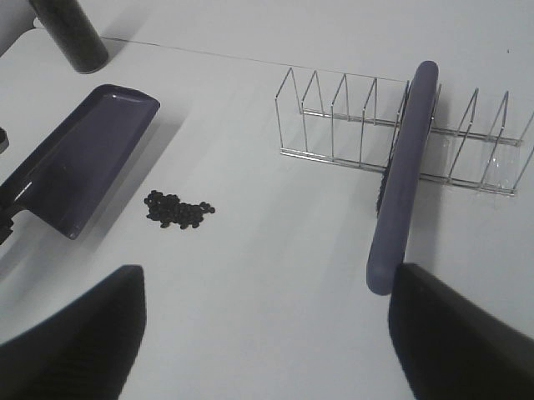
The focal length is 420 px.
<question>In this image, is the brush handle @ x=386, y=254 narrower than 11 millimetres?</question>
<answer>no</answer>
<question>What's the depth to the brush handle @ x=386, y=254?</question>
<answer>The brush handle @ x=386, y=254 appears at a camera distance of 0.351 metres.</answer>
